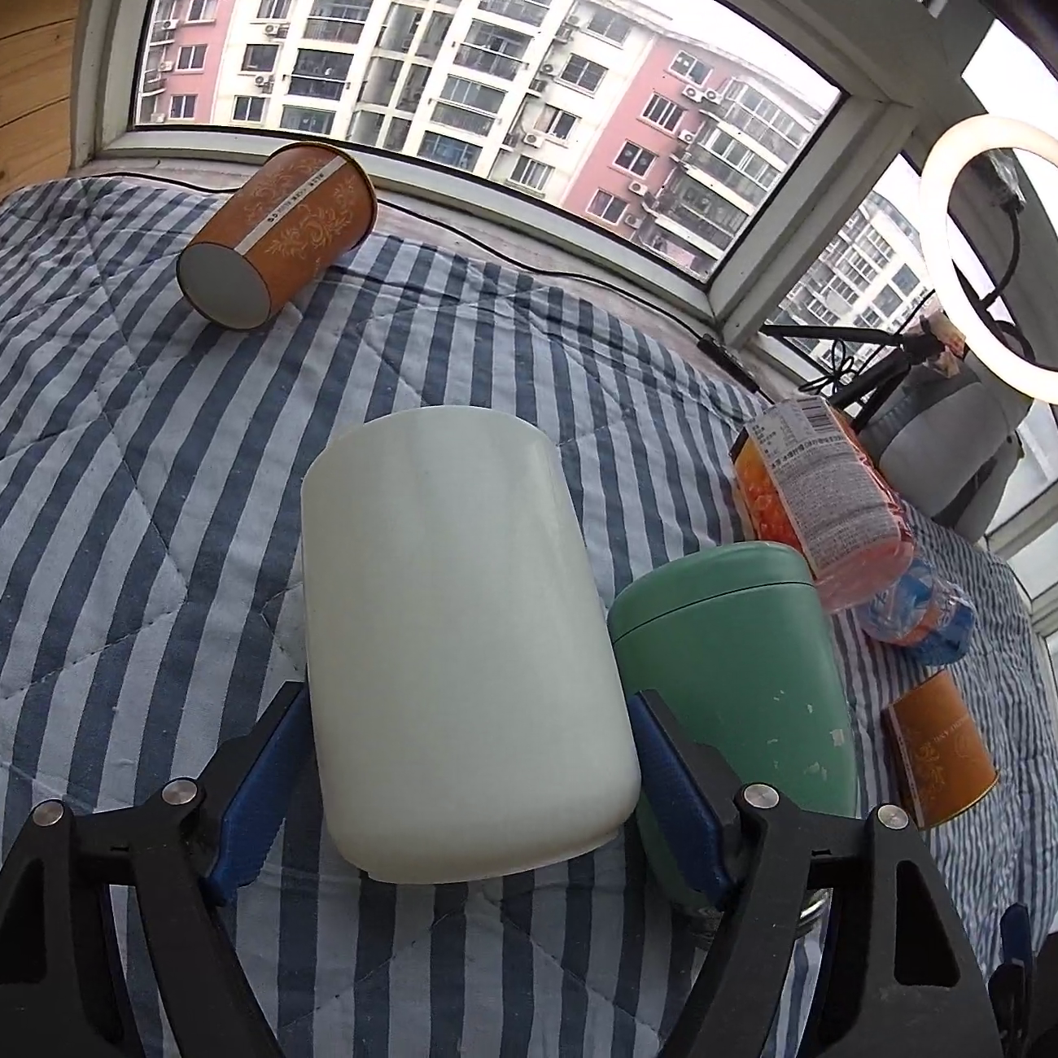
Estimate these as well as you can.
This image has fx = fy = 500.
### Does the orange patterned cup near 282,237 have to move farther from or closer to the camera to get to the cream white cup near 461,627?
closer

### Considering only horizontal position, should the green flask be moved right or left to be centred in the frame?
left

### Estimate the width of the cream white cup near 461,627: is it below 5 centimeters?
Nope

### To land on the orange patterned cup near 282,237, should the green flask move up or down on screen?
up

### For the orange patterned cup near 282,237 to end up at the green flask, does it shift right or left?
right

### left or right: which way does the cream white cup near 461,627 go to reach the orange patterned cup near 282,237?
left

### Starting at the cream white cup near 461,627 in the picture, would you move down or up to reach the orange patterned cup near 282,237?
up

